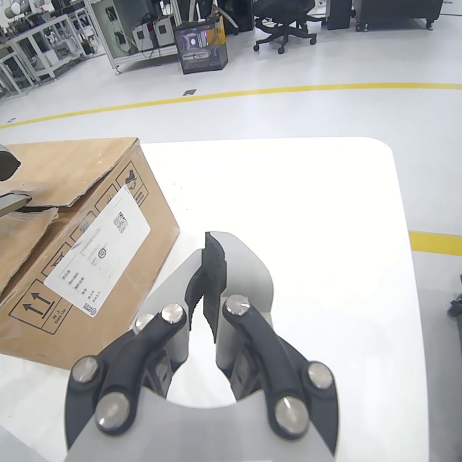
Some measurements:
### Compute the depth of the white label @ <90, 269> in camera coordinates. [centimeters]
23.8 cm

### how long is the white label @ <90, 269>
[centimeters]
12.6 cm

